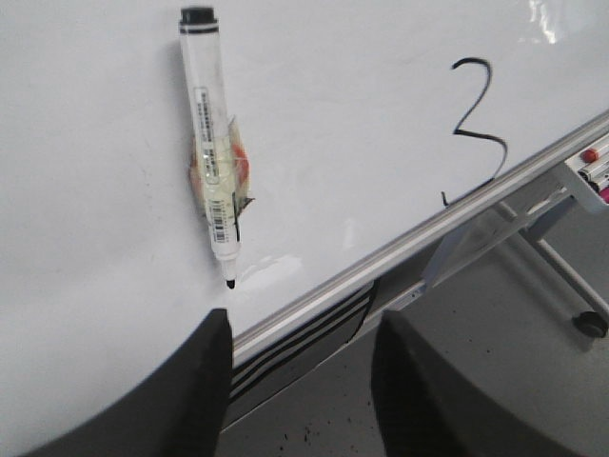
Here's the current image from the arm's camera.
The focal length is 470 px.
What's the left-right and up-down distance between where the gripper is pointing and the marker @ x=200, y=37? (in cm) left: 4.0cm and up: 7.0cm
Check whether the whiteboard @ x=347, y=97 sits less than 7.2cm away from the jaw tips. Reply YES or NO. NO
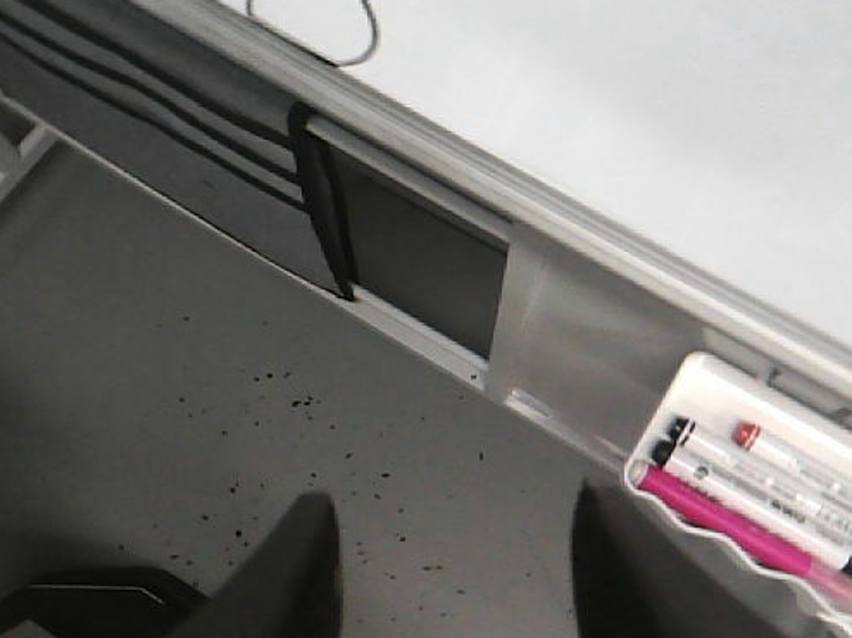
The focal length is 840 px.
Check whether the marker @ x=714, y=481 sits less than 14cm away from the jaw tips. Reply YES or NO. NO
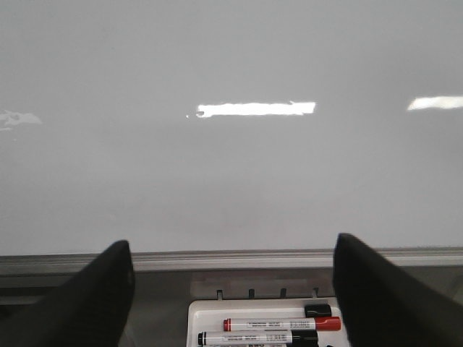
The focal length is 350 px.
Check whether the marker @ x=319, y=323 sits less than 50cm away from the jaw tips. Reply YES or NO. YES
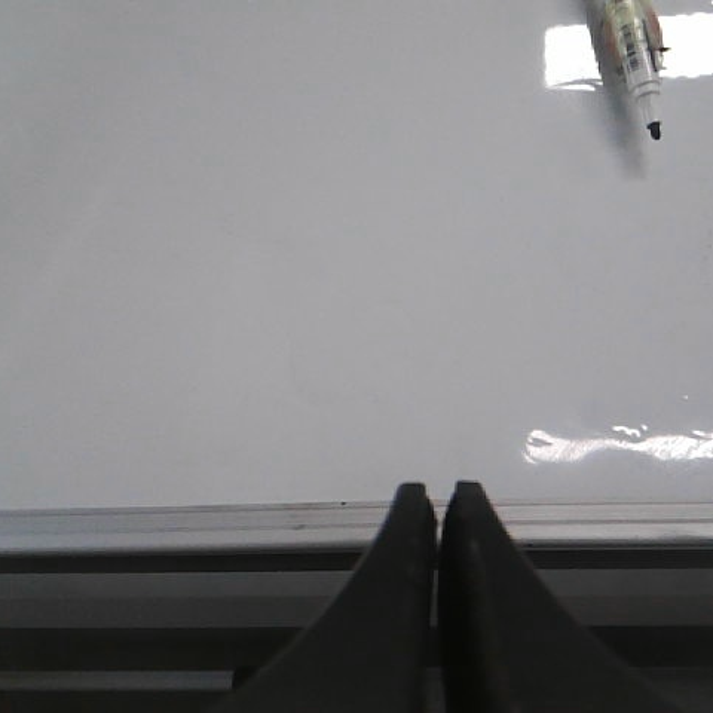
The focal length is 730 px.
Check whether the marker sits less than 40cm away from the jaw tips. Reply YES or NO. YES
